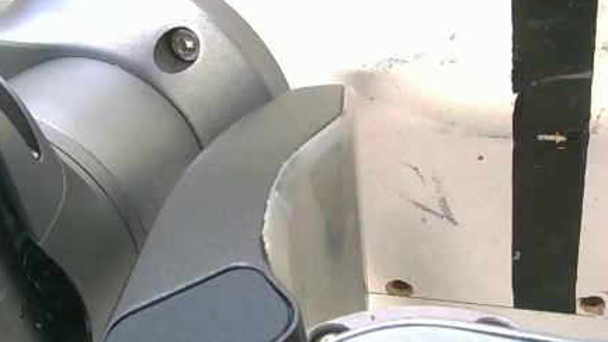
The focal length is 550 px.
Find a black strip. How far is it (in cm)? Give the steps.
Position in the image: (558, 58)
Opposite edges: (513, 59), (593, 59)
Size in the image = 593 - 513 = 80 px
True size ~ 2.0 cm
Distance from the camera = focal length * true size / size in the image = 550 * 2.0 / 80 = 13.8 cm
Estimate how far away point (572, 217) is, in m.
0.164
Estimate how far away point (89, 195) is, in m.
0.119
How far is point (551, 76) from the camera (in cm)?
14.4
